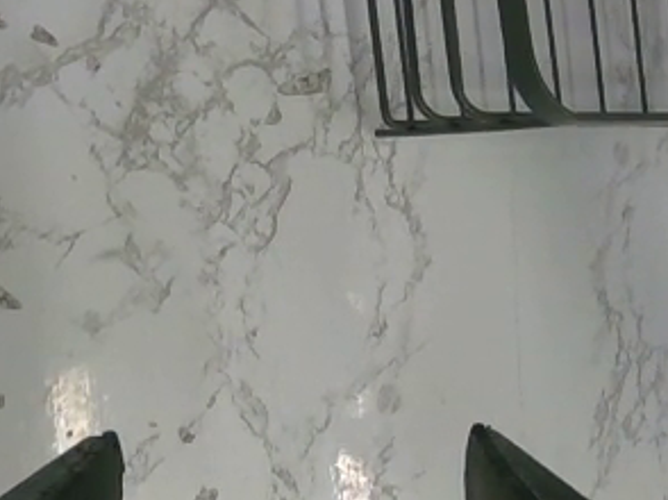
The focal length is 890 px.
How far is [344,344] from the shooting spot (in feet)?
1.203

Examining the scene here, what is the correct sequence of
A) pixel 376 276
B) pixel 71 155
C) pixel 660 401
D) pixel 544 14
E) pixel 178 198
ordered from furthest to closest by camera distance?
pixel 660 401
pixel 544 14
pixel 376 276
pixel 178 198
pixel 71 155

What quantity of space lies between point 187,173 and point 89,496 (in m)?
0.220

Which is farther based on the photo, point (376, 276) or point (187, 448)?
point (376, 276)

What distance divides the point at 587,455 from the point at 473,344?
3.82 inches

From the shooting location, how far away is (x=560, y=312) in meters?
0.441

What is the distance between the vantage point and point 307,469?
353mm

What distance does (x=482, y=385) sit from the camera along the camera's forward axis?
409 millimetres

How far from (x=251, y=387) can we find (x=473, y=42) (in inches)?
7.54

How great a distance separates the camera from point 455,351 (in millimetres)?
401

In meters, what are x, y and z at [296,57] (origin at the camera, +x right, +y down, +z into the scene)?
(-0.015, -0.076, 0.364)

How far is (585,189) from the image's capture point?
45.6 centimetres

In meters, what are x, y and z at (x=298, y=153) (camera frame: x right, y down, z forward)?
(-0.014, -0.038, 0.360)

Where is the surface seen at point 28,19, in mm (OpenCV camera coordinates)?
(-103, -77, 303)

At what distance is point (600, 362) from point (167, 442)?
9.47 inches

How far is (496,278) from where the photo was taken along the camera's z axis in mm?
418

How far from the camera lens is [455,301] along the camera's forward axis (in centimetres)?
40.3

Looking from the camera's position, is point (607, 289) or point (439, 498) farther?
point (607, 289)

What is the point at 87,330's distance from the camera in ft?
1.003

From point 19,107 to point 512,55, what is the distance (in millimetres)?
160

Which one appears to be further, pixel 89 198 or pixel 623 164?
pixel 623 164

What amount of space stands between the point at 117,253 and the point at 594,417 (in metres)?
0.263

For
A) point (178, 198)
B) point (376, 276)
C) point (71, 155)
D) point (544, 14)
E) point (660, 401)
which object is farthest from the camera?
point (660, 401)
